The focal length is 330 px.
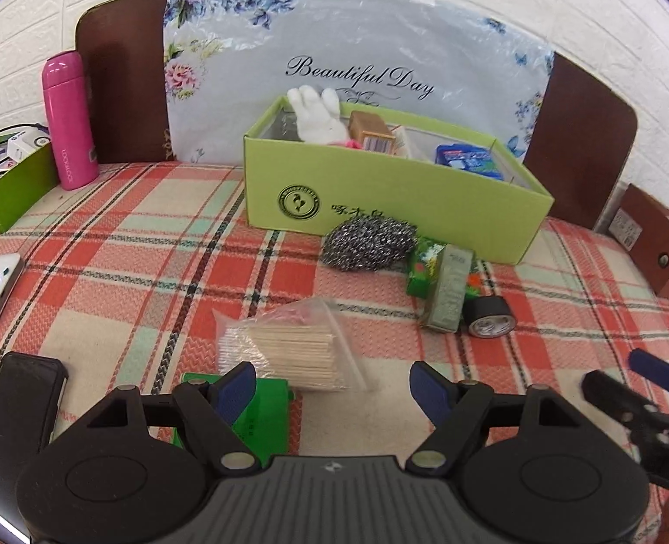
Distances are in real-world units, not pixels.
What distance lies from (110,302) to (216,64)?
0.275m

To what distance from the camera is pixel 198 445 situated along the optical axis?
0.212 ft

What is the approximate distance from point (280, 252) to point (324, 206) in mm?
51

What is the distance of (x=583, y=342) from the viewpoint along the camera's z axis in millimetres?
233

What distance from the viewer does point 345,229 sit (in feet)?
0.795

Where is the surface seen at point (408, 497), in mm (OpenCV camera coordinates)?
(14, 41, 47)

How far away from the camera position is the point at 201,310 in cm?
20.7

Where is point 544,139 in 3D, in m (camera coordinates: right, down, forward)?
(0.277, -0.180, 0.337)

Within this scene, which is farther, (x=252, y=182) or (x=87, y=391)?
(x=252, y=182)

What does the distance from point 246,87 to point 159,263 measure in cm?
22.4

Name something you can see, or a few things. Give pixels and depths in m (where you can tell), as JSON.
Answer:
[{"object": "black phone", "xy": [24, 402]}, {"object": "steel scourer", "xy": [369, 243], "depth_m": 0.236}, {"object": "white glove", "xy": [317, 111], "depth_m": 0.286}, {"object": "lime-green open box", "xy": [380, 202], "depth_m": 0.251}, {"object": "black tape roll", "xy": [491, 320], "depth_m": 0.213}, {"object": "green tray", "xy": [15, 189]}]

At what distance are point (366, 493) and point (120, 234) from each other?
0.964ft

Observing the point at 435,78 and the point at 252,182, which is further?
the point at 435,78

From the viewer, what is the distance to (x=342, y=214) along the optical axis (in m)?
0.261

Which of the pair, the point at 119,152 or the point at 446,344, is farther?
the point at 119,152

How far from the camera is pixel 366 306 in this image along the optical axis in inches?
9.03

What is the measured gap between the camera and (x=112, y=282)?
0.209 m

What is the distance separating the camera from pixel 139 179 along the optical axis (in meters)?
0.325
